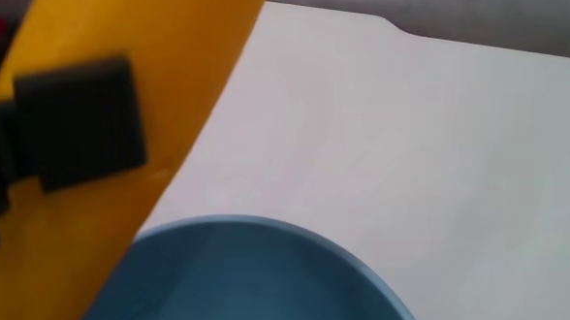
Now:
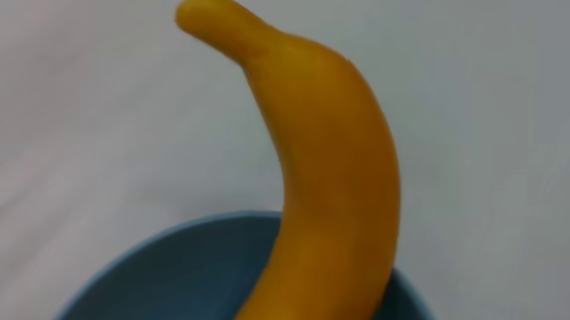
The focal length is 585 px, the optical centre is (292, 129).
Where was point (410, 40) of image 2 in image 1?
[482, 157]
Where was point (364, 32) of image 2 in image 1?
[434, 151]
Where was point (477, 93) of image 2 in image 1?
[561, 211]
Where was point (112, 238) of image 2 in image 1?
out of view
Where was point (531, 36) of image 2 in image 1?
out of view
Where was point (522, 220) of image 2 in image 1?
out of view
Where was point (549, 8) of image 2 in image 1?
out of view
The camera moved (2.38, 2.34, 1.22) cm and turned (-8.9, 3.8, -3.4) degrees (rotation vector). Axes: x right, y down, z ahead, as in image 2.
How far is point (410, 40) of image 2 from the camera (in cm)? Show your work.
Same point in image 1: (482, 157)
Lens distortion: small
Corrected for the turn = (482, 157) rotated by (8.9, -3.8, 3.4) degrees = (441, 76)
Disparity in y = 76 − 40 = 36 px
Pixels from centre = 76 − 129 = -53 px
Depth = (focal length × move down − pixels from centre × move ahead) ÷ disparity = (585 × 2.34 − (-53) × 1.22) ÷ 36 = (1368.9 − (-64.66)) ÷ 36 = 1433.56 ÷ 36 = 39.8 cm
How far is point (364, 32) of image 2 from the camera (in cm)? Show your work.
Same point in image 1: (434, 151)
Lens distortion: small
Corrected for the turn = (434, 151) rotated by (8.9, -3.8, 3.4) degrees = (395, 67)
Disparity in y = 67 − 32 = 35 px
Pixels from centre = 67 − 129 = -62 px
Depth = (focal length × move down − pixels from centre × move ahead) ÷ disparity = (585 × 2.34 − (-62) × 1.22) ÷ 35 = (1368.9 − (-75.64)) ÷ 35 = 1444.54 ÷ 35 = 41.3 cm
